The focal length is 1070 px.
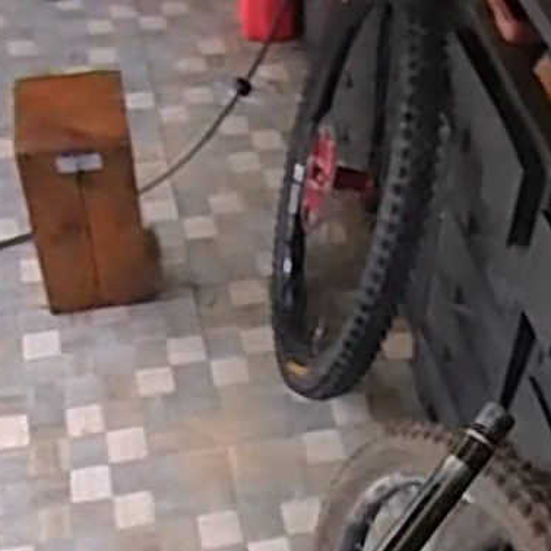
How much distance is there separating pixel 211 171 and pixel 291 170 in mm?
292

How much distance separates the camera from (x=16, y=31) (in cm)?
268.1

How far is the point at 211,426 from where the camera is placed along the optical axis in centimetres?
187.1

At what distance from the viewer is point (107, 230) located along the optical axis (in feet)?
6.324

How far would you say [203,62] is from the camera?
262.4 centimetres

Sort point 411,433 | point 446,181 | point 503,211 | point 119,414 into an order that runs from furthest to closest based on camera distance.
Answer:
1. point 119,414
2. point 446,181
3. point 503,211
4. point 411,433

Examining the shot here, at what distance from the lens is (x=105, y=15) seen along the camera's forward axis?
2678 mm

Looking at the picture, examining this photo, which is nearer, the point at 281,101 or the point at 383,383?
the point at 383,383

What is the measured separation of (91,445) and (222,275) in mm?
474

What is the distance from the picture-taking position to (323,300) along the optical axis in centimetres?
194.0

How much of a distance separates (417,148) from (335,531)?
1.694 feet

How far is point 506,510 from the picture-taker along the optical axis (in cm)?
100.0

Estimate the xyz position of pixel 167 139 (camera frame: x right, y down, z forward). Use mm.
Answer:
(-249, -313, 2506)

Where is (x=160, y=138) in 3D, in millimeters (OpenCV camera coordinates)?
(-266, -317, 2507)

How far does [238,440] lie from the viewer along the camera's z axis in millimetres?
1844

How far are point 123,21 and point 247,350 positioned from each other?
1.084 meters

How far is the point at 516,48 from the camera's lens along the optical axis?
134.4 cm

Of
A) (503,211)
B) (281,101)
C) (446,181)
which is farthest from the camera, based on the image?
(281,101)

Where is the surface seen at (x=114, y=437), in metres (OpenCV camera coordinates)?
(-0.277, 0.280, 1.842)

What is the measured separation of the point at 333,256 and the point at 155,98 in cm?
79.5

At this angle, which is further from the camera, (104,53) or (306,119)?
(104,53)

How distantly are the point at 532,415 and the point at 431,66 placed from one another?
491 mm

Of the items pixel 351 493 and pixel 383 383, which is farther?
pixel 383 383
